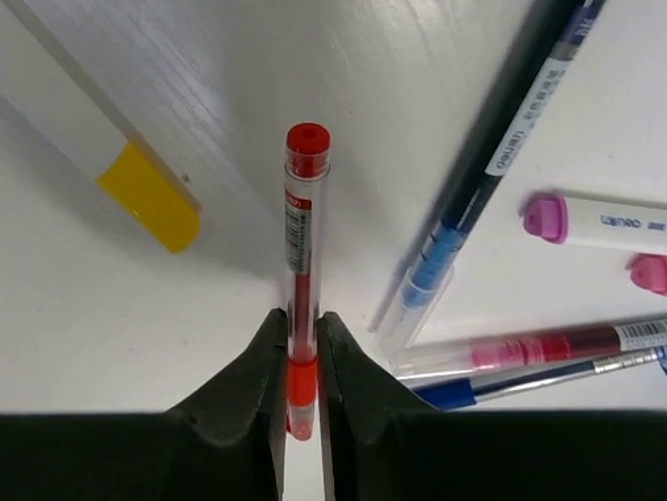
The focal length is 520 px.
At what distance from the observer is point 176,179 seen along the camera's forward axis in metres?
0.13

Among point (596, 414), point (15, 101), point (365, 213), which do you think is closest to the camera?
point (596, 414)

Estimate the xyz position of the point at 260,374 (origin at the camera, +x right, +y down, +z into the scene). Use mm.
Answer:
(-13, 23, 95)

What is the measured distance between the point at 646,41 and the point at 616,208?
0.05 metres

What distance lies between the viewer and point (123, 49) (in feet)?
0.34

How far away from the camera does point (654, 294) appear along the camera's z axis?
0.600 ft

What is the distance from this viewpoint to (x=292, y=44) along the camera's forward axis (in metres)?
0.10

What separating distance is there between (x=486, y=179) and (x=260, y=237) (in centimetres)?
6.2

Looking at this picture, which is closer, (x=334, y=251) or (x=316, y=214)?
(x=316, y=214)

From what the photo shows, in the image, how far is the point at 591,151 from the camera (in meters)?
0.13

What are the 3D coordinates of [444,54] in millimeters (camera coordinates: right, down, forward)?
(23, -41, 110)

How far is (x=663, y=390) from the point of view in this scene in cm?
24.0

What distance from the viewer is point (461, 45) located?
4.27 inches

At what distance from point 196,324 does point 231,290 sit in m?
0.02

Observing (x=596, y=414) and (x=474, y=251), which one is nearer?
(x=596, y=414)

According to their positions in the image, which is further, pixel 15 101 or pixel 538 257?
pixel 538 257

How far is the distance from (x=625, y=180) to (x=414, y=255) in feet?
0.20

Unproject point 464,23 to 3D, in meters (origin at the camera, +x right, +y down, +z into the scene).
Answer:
(0.026, -0.046, 0.105)

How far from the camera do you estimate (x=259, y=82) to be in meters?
0.11

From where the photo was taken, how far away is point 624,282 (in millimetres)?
176

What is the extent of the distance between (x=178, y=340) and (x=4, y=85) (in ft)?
0.35

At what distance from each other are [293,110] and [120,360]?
125 mm

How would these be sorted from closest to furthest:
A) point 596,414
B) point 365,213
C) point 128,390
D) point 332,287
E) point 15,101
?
point 596,414
point 15,101
point 365,213
point 332,287
point 128,390
